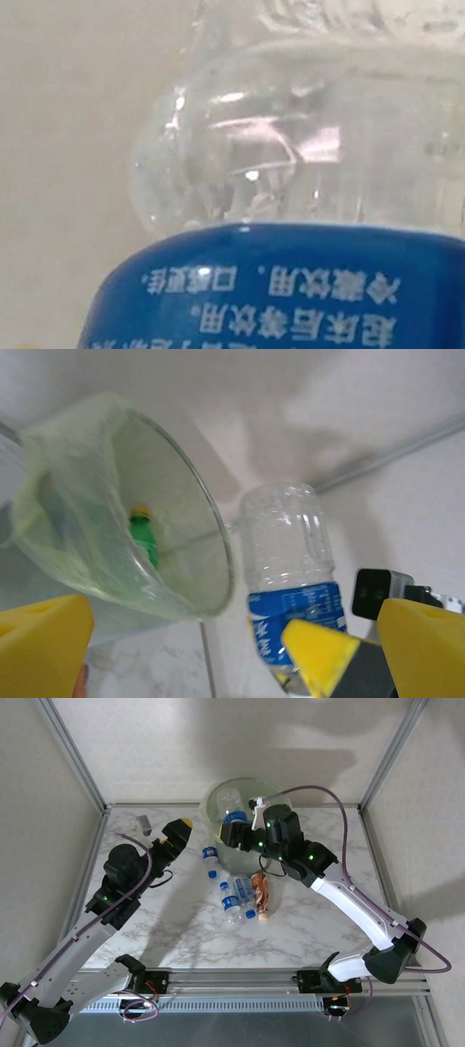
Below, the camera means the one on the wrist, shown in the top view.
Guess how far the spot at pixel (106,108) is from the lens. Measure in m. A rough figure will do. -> 0.74 meters
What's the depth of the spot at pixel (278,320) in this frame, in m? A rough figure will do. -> 0.06 meters
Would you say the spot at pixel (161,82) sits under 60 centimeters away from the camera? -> Nope
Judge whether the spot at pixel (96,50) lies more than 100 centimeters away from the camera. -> Nope
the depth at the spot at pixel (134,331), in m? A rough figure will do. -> 0.06 meters
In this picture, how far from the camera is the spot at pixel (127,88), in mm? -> 755 millimeters
